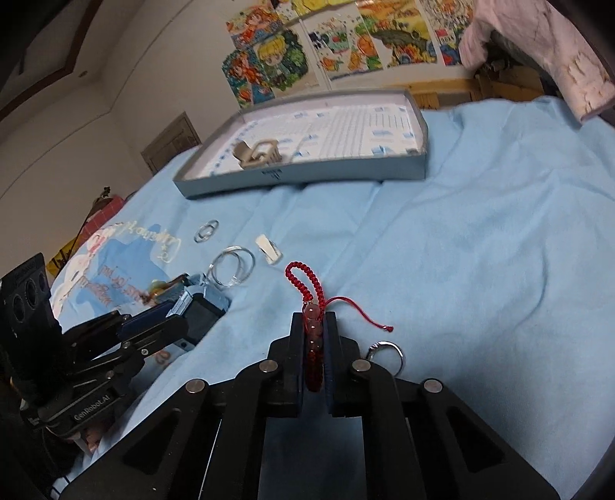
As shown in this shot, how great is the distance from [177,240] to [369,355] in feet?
0.929

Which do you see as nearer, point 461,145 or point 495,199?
point 495,199

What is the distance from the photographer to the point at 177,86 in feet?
3.641

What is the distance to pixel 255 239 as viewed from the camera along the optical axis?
230 millimetres

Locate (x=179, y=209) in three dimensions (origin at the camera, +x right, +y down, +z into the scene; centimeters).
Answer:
(-20.6, -8.0, 32.9)

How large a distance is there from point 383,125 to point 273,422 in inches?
14.16

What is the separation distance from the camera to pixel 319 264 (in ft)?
0.542

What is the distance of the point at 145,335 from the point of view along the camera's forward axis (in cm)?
12.1

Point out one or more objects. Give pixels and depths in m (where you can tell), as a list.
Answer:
- tray (307,175): 0.243 m
- silver ring (388,352)
- red bead bracelet (313,334)
- blue sheet (480,250): 0.105 m

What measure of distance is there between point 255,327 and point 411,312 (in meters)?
0.089

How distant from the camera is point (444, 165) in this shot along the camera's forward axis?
19.0 cm

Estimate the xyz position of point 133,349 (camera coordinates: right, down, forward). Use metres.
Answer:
(-0.111, 0.057, 0.111)

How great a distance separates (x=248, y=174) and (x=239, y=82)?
3.969 ft

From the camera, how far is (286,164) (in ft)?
0.774

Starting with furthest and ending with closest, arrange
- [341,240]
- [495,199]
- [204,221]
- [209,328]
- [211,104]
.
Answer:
[211,104] > [204,221] > [341,240] > [209,328] > [495,199]

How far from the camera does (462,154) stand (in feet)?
0.605

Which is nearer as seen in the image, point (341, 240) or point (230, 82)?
point (341, 240)

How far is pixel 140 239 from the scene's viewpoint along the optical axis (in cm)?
30.9
